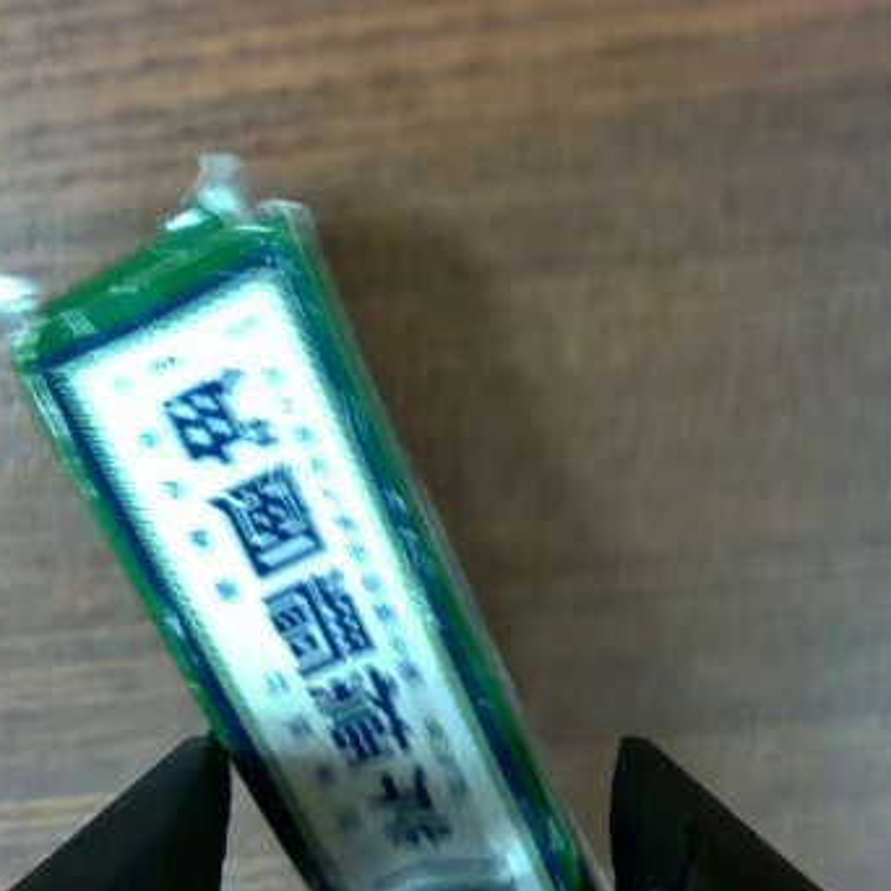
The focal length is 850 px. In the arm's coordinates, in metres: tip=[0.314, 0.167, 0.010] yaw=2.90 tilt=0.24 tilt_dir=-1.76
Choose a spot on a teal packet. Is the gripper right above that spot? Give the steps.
Teal packet: pixel (194, 366)
Where the gripper would land: (417, 777)
Gap right in the image ~ -0.020 m
Gap up in the image ~ 0.047 m
Image right, in the arm's axes = (cos(yaw), sin(yaw)) = (cos(2.90), sin(2.90)) = (-0.971, 0.239)
Image up, in the arm's axes = (-sin(yaw), cos(yaw)) = (-0.239, -0.971)
Move = gap right * image right + gap up * image up = -0.020 * (-0.971, 0.239) + 0.047 * (-0.239, -0.971) = (0.008, -0.050) m
Goal = tip + move = (0.314, 0.167) + (0.008, -0.050) = (0.322, 0.117) m
Length of the move = sqrt(0.008**2 + (-0.050)**2) = 0.051 m
Lined up (within 0.02 m)? 0.051 >= 0.02, so no
